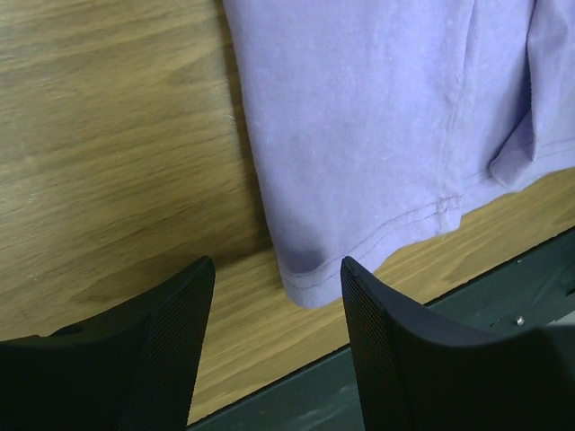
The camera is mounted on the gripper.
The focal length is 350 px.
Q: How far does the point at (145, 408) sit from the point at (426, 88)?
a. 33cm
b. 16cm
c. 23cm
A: b. 16cm
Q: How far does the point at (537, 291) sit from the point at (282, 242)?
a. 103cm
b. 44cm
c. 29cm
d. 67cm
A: c. 29cm
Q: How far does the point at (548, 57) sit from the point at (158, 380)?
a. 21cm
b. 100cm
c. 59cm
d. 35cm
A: a. 21cm
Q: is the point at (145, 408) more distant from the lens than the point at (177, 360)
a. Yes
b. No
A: b. No
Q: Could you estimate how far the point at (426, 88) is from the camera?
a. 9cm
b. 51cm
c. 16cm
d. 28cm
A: c. 16cm
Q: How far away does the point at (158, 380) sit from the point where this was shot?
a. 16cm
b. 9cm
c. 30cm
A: b. 9cm
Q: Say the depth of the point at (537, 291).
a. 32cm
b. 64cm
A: a. 32cm
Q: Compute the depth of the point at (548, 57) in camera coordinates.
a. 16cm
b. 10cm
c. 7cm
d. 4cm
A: a. 16cm
